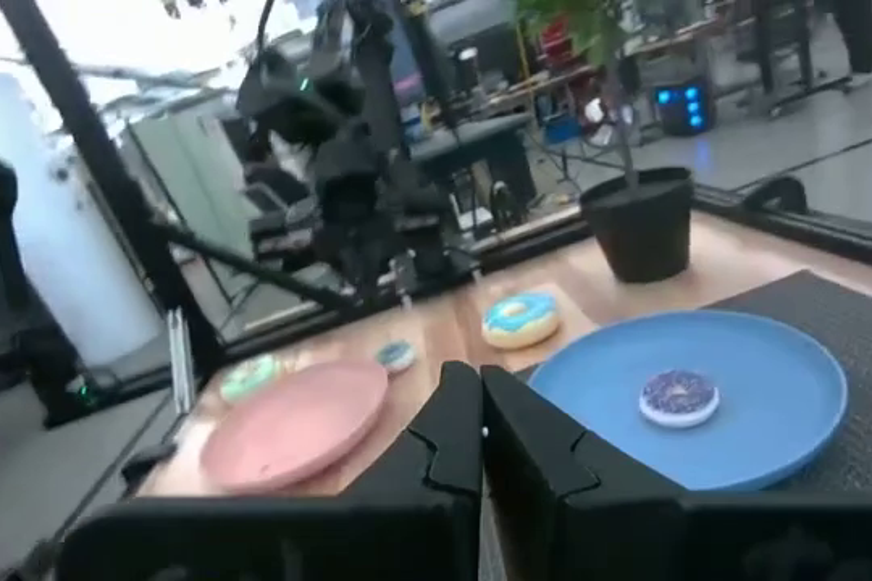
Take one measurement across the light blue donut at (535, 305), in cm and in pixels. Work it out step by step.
Real size: about 7.3 cm
Edge pixels: (487, 327), (549, 296)
Apparent size = sqrt((549 - 487)^2 + (327 - 296)^2) = 69 px
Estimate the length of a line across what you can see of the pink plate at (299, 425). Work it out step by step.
Real size: about 18.3 cm
Edge pixels: (205, 472), (387, 381)
Apparent size = sqrt((387 - 205)^2 + (472 - 381)^2) = 203 px
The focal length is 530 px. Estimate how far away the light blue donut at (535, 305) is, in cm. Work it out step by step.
Depth = focal length * real size / apparent size = 530 * 7.3 / 69 = 56.1 cm
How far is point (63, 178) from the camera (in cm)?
316.0
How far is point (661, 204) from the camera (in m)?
0.515
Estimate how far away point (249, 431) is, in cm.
53.6
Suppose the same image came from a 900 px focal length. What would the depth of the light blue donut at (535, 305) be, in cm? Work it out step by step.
Depth = focal length * real size / apparent size = 900 * 7.3 / 69 = 95.2 cm
